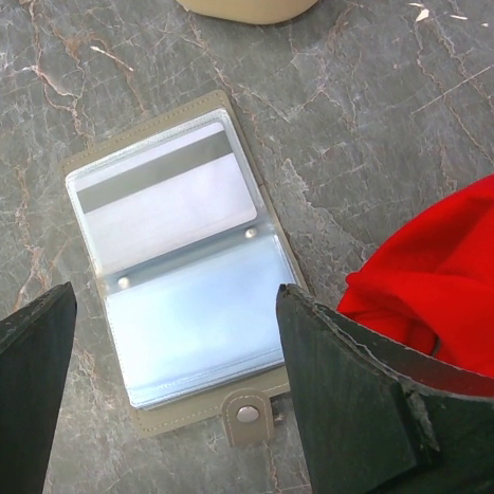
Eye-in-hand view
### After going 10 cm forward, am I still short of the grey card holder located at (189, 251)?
Nope

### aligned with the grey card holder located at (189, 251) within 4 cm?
Nope

